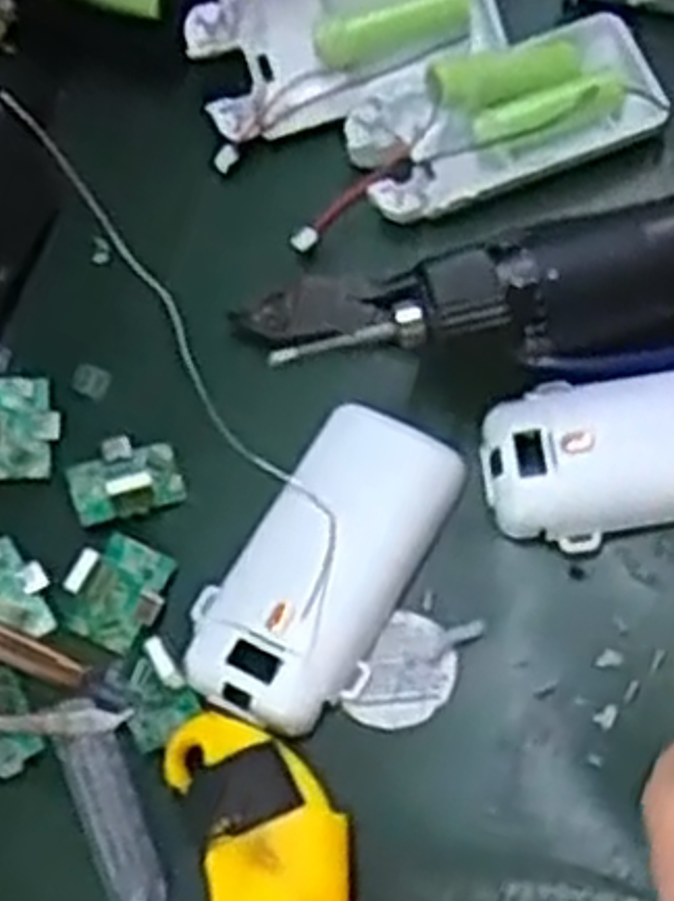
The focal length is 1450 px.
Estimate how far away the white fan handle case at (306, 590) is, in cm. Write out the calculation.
Endpoints: (414, 427), (226, 710)
Physical span ≈ 9.4 cm
Apparent span = √((414 - 226)² + (710 - 427)²) = 340 px
Distance = focal length · physical span / apparent span = 1450 · 9.4 / 340 = 40.1 cm
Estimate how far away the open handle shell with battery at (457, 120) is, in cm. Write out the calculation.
Endpoints: (289, 239), (667, 98)
Physical span ≈ 12.2 cm
Apparent span = √((667 - 289)² + (239 - 98)²) = 403 px
Distance = focal length · physical span / apparent span = 1450 · 12.2 / 403 = 43.9 cm
